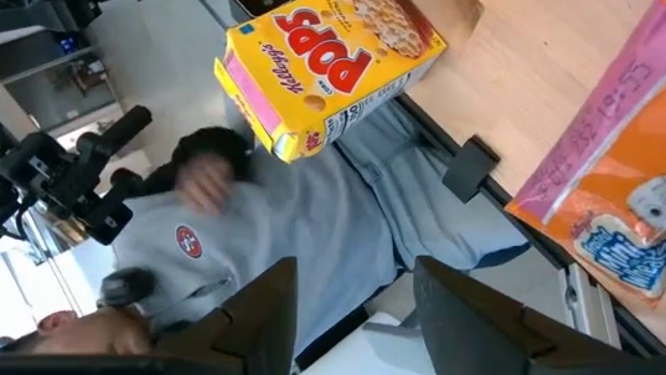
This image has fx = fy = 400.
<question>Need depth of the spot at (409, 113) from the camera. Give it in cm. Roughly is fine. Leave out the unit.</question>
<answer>32</answer>
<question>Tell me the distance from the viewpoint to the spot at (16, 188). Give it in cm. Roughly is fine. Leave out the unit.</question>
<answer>47</answer>
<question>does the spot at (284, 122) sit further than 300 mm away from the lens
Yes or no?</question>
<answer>No.</answer>
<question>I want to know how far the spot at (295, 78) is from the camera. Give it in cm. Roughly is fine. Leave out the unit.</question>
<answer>22</answer>
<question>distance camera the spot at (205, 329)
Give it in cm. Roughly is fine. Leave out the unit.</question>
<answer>6</answer>
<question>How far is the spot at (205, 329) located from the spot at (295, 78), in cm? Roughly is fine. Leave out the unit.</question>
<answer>18</answer>
